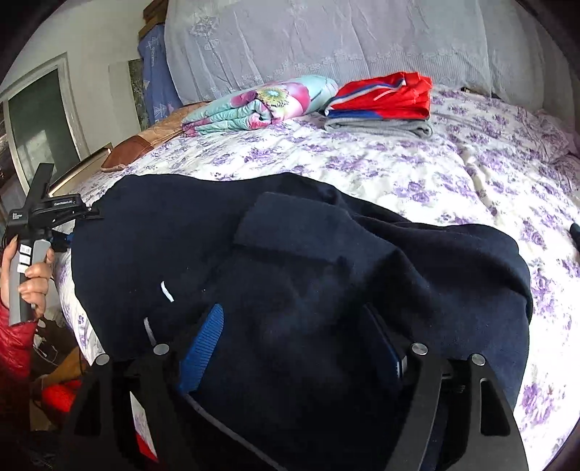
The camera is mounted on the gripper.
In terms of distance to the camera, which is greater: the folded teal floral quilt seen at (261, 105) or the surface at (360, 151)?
The folded teal floral quilt seen at (261, 105).
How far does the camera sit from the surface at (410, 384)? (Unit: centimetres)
About 5.3 centimetres.
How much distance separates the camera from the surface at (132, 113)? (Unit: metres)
About 1.186 metres.
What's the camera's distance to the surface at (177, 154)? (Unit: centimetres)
About 48.2 centimetres.
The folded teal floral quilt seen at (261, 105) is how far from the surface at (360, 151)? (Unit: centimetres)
About 31.7 centimetres.
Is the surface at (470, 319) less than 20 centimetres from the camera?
Yes.
